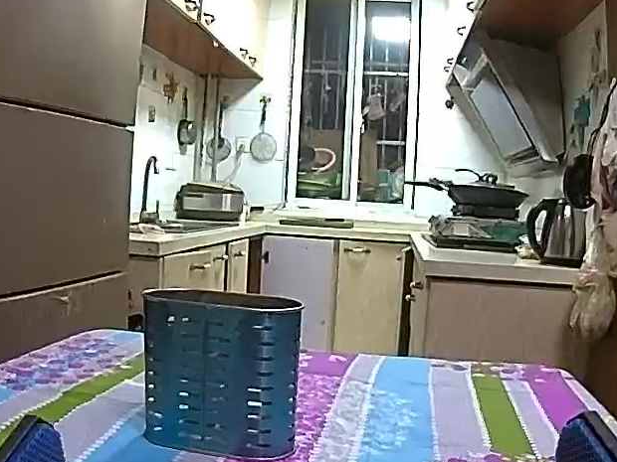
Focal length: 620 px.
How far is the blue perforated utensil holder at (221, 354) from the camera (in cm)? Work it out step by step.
True span ≈ 14.1 cm
Edge pixels: (145, 369), (297, 379)
Span in pixels = √((297 − 145)² + (379 − 369)²) = 152 px
Depth = focal length × true span / span in pixels = 620 × 14.1 / 152 = 57.5 cm
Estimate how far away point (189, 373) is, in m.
0.535
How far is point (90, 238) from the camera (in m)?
1.284
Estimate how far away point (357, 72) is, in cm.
374.9
